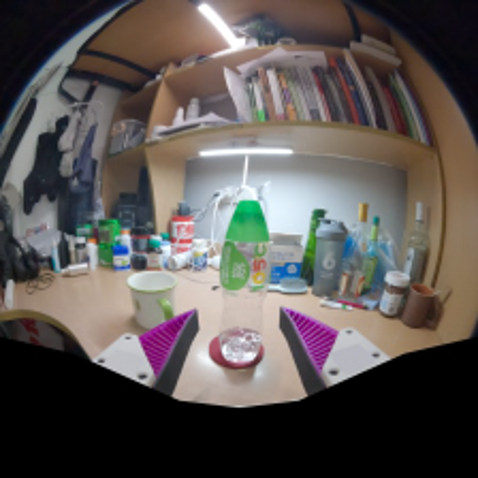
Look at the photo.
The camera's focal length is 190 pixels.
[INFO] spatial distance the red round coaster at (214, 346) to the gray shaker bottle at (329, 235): 37.8 cm.
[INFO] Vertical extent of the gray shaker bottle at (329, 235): 20.2 cm.
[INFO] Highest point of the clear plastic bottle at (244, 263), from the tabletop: 22.5 cm.
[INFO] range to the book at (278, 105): 40.4 cm.
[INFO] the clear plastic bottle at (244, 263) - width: 5.3 cm.
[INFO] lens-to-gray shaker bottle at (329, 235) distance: 44.7 cm.
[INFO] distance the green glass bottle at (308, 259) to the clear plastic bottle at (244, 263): 44.0 cm.
